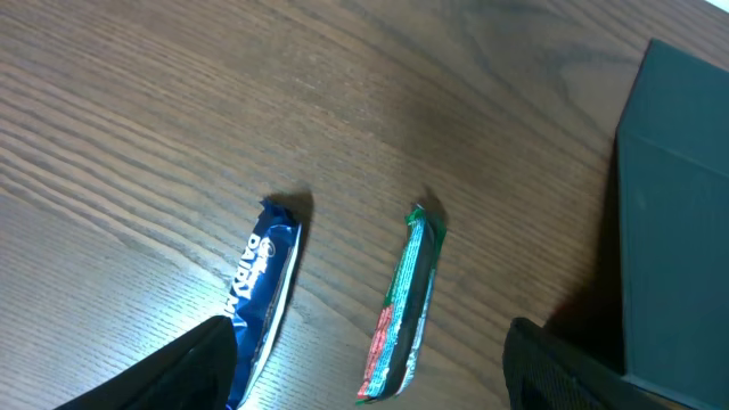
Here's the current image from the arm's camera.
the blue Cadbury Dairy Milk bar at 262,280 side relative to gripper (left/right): Left.
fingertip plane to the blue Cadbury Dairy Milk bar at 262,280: 122 mm.
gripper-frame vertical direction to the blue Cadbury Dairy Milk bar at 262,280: Down.
